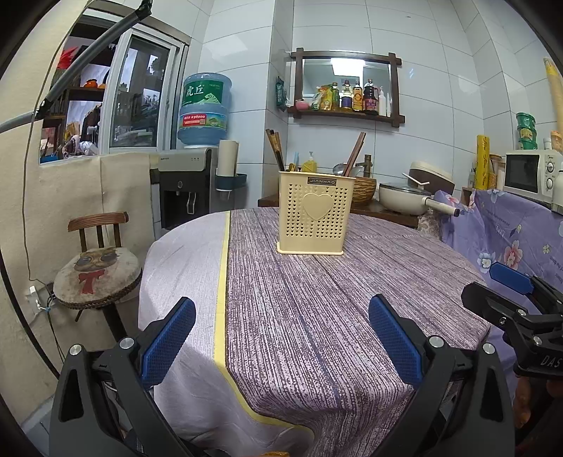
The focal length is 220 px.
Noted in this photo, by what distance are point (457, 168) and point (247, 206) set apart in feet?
4.715

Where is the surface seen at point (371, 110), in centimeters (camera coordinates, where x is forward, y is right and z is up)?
(106.1, 54.0, 75.8)

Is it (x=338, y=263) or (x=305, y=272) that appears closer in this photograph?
(x=305, y=272)

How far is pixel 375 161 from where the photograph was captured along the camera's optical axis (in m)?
1.252

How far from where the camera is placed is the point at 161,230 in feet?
3.430

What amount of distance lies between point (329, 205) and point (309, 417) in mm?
335

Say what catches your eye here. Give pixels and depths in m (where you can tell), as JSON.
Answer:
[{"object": "round table", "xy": [317, 316], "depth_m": 0.238}, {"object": "water dispenser", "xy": [190, 183]}, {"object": "cat cushion", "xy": [99, 274], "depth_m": 0.431}, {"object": "perforated utensil holder", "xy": [311, 213], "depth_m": 0.391}]

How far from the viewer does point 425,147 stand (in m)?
1.115

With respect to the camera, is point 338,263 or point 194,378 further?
point 338,263

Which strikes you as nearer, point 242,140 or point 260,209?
point 260,209

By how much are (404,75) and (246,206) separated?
1.412 m

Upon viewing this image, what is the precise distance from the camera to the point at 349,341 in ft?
0.650

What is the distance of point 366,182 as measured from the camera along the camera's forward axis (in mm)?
967

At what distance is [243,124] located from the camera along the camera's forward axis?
1.039 m

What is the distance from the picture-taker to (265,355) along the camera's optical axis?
17.8 centimetres

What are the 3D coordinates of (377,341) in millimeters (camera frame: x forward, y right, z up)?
(194, 101, -112)

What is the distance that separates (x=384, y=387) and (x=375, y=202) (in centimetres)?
115.6

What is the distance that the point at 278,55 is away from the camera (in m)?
0.975
